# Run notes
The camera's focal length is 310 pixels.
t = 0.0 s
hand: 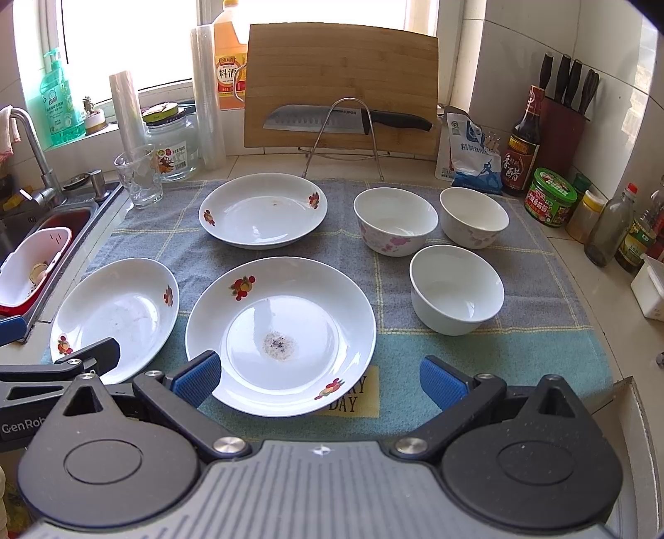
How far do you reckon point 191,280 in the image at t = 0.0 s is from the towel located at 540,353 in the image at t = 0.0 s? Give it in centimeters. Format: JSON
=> {"answer_cm": 43.1}
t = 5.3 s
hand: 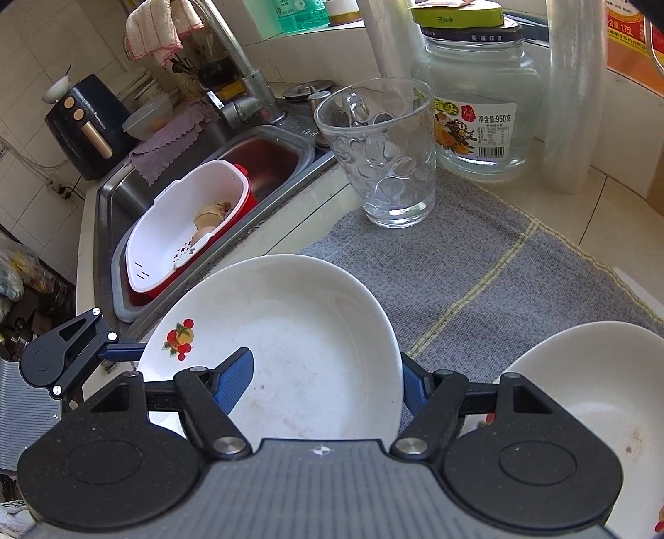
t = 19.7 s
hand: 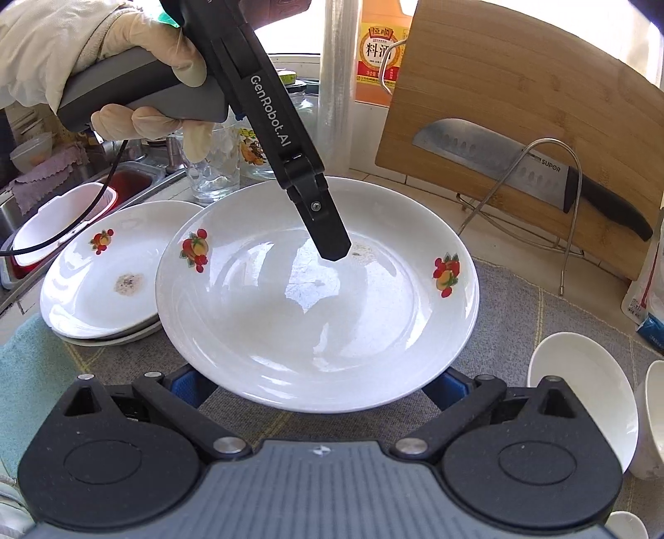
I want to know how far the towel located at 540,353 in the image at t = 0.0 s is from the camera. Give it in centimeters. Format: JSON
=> {"answer_cm": 29.5}
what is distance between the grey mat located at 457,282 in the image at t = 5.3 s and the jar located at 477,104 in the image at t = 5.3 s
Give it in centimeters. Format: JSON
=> {"answer_cm": 13.0}
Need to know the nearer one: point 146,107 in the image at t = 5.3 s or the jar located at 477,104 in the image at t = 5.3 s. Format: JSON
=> {"answer": "jar located at 477,104 in the image at t = 5.3 s"}
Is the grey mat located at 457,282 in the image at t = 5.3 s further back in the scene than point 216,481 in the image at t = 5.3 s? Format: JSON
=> {"answer": true}
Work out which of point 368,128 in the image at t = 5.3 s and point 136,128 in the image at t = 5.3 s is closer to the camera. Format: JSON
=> {"answer": "point 368,128 in the image at t = 5.3 s"}
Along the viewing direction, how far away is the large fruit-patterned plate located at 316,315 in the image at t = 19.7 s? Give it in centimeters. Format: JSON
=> {"answer_cm": 15.9}
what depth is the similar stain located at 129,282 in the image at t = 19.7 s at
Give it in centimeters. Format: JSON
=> {"answer_cm": 23.7}
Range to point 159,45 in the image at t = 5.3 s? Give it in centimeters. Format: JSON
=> {"answer_cm": 30.5}
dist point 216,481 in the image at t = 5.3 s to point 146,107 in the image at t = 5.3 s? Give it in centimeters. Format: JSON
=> {"answer_cm": 90.9}
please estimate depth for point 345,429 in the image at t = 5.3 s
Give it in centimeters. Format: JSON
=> {"answer_cm": 13.2}
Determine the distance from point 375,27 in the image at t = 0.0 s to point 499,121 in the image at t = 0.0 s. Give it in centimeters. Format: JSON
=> {"answer_cm": 33.8}
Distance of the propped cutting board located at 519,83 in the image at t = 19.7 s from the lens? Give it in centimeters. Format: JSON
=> {"answer_cm": 22.5}
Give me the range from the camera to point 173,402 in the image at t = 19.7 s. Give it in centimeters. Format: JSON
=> {"answer_cm": 7.1}
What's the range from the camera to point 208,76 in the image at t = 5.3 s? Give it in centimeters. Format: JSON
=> {"answer_cm": 60.0}
